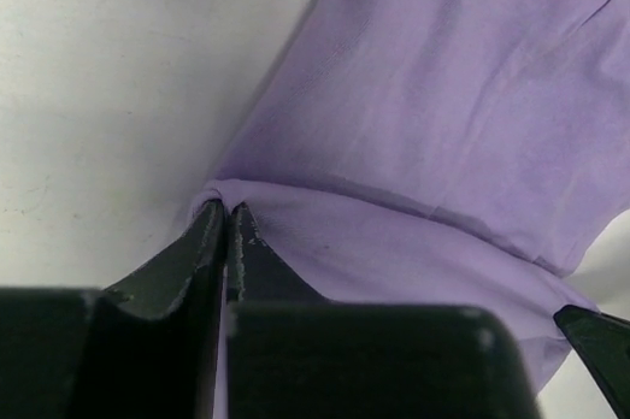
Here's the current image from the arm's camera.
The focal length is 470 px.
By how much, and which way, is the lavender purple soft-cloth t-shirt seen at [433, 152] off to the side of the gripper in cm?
Right by 8.3 centimetres
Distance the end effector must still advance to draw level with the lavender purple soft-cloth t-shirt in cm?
4.6 centimetres
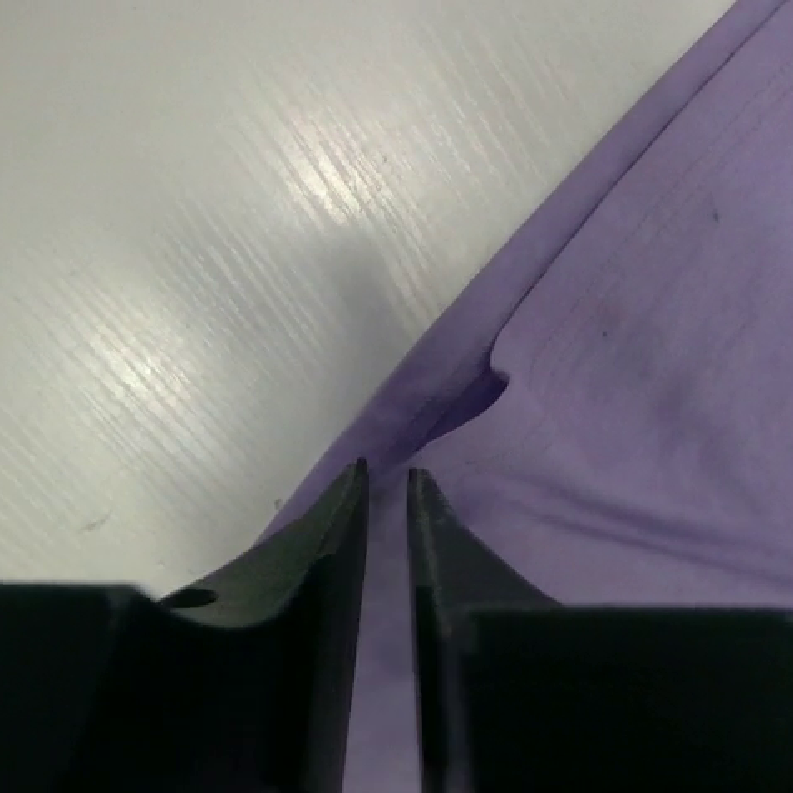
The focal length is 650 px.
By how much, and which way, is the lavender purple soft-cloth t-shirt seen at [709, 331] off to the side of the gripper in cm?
Right by 9.3 centimetres
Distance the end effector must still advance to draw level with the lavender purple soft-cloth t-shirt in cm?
5.9 centimetres
